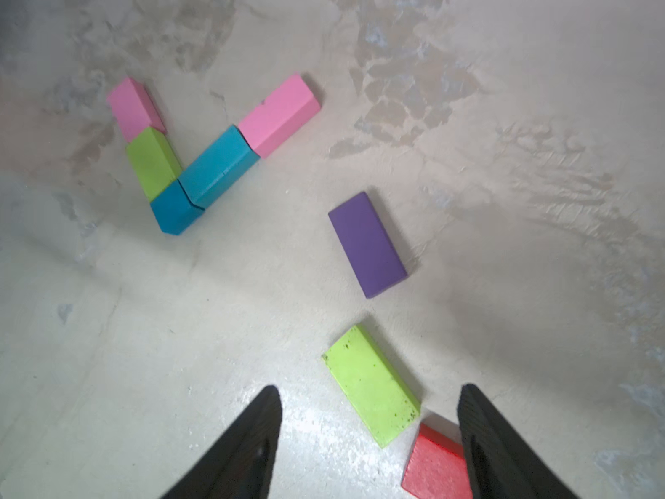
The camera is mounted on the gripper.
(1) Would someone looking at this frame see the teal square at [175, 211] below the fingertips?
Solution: No.
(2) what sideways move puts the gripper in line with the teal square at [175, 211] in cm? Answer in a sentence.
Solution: It comes to 15.3 centimetres left.
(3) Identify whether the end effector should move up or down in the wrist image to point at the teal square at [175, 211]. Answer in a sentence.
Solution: Camera frame says up.
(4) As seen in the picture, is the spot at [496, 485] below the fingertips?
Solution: Yes.
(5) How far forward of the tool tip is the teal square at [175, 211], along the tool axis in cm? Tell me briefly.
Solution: About 14.5 centimetres along the axis.
